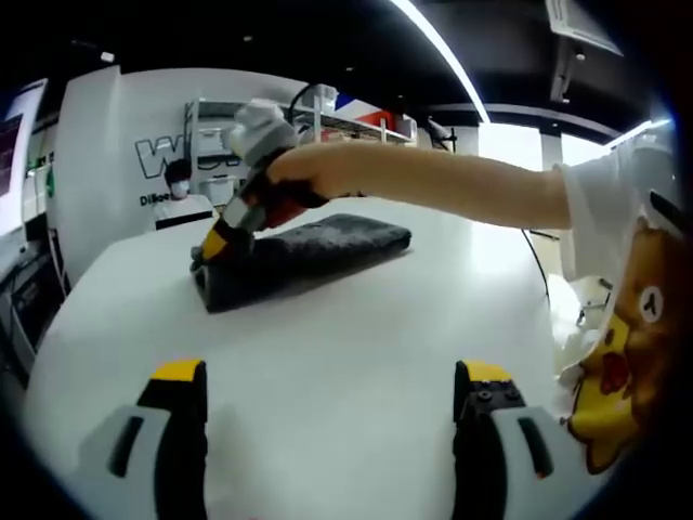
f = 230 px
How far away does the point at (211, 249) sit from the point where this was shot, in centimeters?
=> ~25.3 cm
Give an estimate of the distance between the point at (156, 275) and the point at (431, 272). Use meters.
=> ~0.483 m
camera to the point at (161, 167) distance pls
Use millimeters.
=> ~1713 mm
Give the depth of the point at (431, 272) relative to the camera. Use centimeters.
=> ~32.9 cm
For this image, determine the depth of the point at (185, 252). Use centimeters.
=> ~45.6 cm
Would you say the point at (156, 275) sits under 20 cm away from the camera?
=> no
